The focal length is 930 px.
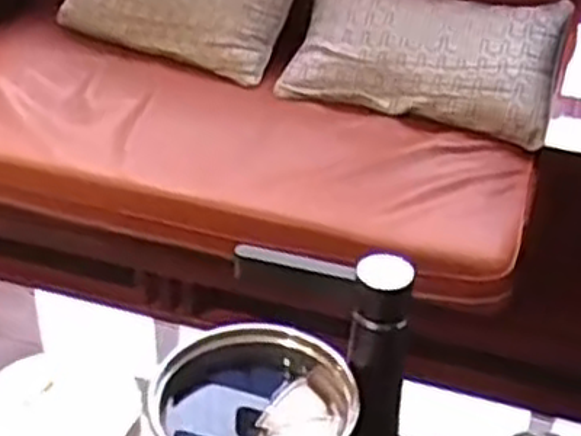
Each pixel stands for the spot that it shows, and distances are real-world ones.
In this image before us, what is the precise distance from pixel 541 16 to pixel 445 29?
0.16m

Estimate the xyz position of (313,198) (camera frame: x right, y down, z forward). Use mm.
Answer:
(36, -32, 1497)

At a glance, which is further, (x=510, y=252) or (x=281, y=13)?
(x=281, y=13)

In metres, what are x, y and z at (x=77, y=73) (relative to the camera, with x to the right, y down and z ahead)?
(-0.394, -0.268, 1.725)

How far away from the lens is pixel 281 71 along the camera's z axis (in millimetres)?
1682

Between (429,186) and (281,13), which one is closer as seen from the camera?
(429,186)

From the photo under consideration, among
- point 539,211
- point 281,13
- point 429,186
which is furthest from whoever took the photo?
point 281,13

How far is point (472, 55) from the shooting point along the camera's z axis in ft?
5.08

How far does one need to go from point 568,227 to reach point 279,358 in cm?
60.4

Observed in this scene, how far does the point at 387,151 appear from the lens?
1.51m

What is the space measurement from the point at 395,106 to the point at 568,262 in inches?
17.35

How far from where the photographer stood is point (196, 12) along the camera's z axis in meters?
1.67

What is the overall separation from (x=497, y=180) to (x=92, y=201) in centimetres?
63.2

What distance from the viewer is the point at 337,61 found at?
1603mm

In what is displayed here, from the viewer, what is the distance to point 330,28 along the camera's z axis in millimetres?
1674

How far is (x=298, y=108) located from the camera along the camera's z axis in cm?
161.5

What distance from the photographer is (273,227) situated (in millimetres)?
1408

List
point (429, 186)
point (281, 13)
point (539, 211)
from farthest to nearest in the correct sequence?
point (281, 13) > point (429, 186) > point (539, 211)

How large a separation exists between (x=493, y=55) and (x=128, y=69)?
642 mm

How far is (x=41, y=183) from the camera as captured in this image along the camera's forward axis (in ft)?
4.78

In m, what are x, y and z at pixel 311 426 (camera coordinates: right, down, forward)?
(0.018, 0.173, 0.778)

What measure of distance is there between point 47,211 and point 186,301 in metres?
0.28

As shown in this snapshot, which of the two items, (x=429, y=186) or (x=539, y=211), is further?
(x=429, y=186)
